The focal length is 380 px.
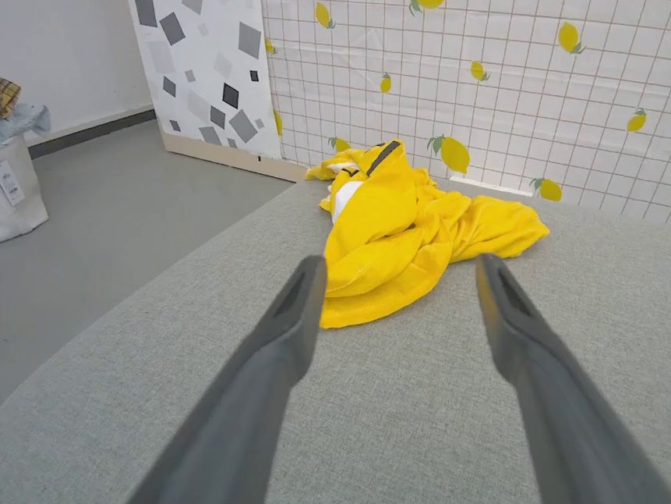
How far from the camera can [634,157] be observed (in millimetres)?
745

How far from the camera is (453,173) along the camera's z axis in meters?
0.983

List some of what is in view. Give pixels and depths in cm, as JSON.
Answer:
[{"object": "T-shirt", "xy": [404, 231], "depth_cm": 31.4}]

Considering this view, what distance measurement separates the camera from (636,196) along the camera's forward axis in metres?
0.785

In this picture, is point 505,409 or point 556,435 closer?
point 556,435

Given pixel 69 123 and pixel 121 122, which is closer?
pixel 69 123

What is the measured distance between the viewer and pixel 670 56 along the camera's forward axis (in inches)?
24.73

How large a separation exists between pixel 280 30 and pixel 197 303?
3.083ft

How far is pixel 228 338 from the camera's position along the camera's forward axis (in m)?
0.290

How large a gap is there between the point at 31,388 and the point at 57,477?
3.59 inches

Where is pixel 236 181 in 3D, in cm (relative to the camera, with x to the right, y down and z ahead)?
(-33.0, -24.3, 133.5)

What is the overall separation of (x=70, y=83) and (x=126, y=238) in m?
0.905

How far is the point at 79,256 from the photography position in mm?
1047

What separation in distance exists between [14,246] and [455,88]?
1.233m

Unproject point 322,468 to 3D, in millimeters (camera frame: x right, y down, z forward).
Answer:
(-7, 116, 209)

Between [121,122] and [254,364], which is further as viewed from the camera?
[121,122]

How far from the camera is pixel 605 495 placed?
0.047 metres

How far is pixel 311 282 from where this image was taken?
0.329 feet
